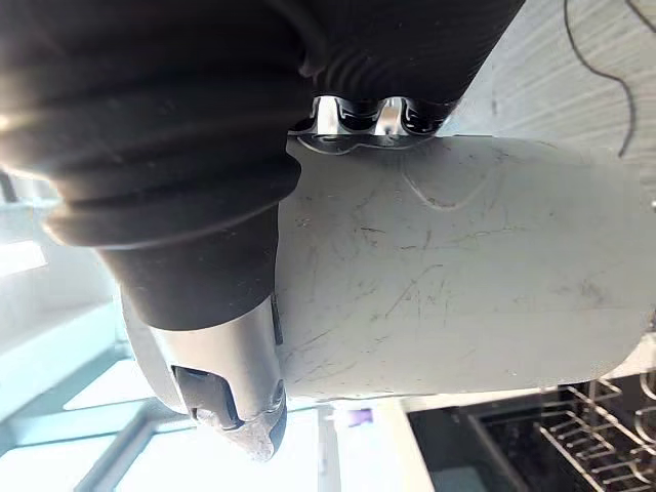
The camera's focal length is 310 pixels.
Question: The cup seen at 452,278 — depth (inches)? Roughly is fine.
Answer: About 3 in.

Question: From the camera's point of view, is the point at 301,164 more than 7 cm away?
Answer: Yes.

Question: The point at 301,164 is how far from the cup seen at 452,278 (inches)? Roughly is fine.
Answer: 2 in

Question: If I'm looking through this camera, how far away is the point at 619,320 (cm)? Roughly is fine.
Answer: Maybe 9 cm.

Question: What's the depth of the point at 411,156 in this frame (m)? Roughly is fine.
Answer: Somewhere near 0.09 m.

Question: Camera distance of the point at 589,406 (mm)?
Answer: The point at 589,406 sits about 495 mm away.

